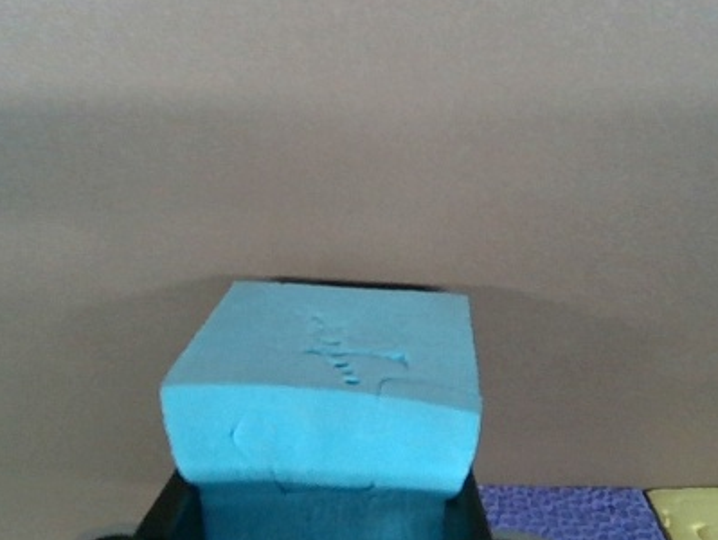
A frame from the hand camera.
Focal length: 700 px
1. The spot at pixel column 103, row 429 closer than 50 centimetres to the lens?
Yes.
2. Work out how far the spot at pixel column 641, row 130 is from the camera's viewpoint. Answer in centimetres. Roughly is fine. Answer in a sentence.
Measured from the camera, the spot at pixel column 641, row 130 is 18 centimetres away.
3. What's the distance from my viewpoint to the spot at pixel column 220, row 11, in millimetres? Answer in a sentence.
The spot at pixel column 220, row 11 appears at a camera distance of 173 millimetres.
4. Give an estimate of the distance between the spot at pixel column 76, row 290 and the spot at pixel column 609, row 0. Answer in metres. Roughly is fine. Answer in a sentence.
As the crow flies, the spot at pixel column 76, row 290 to the spot at pixel column 609, row 0 is 0.16 metres.
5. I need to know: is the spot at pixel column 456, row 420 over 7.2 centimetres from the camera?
Yes.
